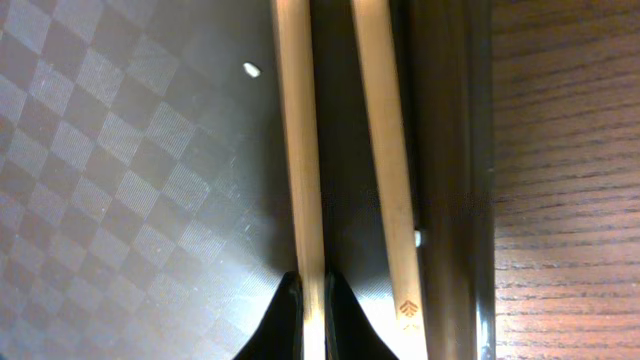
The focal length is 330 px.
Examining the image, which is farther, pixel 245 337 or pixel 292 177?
pixel 245 337

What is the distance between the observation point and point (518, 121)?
80 millimetres

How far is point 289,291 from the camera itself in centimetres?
8.0

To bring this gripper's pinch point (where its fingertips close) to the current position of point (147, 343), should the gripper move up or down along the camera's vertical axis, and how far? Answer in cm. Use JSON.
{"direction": "down", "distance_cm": 2.7}

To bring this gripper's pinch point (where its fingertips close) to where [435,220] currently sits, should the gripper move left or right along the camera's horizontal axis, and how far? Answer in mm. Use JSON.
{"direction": "right", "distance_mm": 32}

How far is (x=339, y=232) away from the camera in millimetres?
94

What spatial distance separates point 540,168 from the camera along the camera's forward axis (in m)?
0.083

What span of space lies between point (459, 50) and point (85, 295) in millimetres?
147

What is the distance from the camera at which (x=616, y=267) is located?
0.283 ft

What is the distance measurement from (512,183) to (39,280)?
0.165 m

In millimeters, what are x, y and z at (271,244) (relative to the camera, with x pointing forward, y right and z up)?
(99, -14, -20)

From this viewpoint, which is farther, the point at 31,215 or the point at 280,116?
the point at 31,215

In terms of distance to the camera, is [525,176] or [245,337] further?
[245,337]

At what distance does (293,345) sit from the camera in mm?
71

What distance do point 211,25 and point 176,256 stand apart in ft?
0.236

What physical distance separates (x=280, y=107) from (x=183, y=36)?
3.2 centimetres

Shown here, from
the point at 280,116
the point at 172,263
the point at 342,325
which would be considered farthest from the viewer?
the point at 172,263

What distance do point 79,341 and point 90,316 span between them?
0.051 ft

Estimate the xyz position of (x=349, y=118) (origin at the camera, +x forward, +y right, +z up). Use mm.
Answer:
(84, 8, 15)

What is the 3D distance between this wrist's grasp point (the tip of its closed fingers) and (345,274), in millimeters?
11

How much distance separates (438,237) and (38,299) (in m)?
0.149

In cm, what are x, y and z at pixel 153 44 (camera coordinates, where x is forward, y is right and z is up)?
(8.8, -4.5, 3.6)

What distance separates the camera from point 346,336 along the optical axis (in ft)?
0.202

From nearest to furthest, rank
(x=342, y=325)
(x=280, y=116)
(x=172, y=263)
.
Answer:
(x=342, y=325), (x=280, y=116), (x=172, y=263)

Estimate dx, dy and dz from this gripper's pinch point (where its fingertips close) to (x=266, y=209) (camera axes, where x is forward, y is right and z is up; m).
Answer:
(0.001, -0.015, 0.026)

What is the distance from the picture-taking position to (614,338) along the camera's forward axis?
0.092 meters

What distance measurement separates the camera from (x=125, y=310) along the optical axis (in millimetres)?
118
